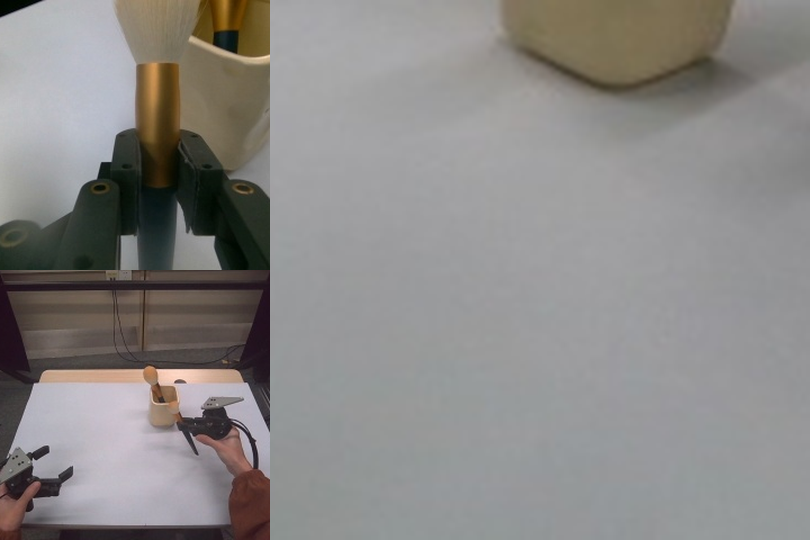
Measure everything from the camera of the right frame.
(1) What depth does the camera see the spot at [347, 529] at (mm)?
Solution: 205 mm.
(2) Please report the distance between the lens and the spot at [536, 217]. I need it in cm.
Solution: 31.6 cm.
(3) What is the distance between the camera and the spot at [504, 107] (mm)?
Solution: 379 mm.
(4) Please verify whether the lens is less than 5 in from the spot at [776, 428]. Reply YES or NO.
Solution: NO.
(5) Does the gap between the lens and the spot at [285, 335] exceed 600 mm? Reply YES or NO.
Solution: NO.
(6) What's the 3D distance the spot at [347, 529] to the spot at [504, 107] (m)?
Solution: 0.213 m.
